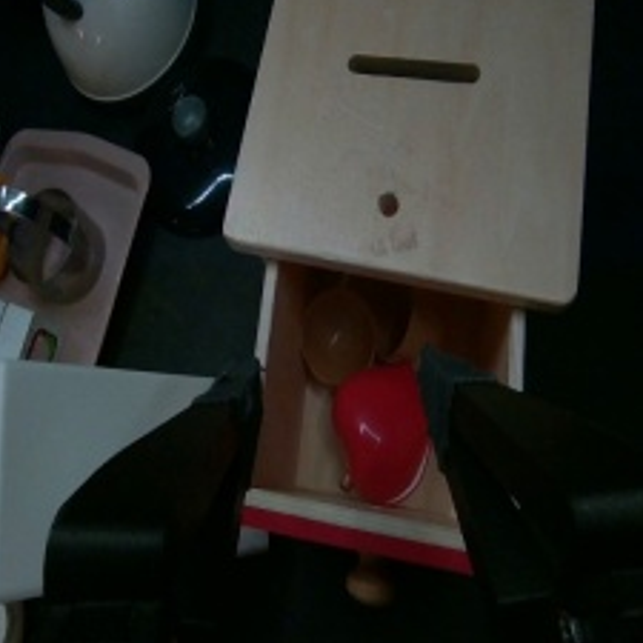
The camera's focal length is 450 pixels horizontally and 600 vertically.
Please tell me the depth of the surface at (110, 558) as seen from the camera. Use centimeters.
About 7.0 centimeters
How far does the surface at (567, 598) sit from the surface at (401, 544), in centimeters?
About 12.7 centimeters
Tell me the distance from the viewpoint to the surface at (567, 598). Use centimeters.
About 7.3 centimeters
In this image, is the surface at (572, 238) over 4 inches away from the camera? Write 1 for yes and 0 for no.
1
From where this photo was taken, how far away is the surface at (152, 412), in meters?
About 0.239 meters
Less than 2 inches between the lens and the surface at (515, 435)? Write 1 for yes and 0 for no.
0
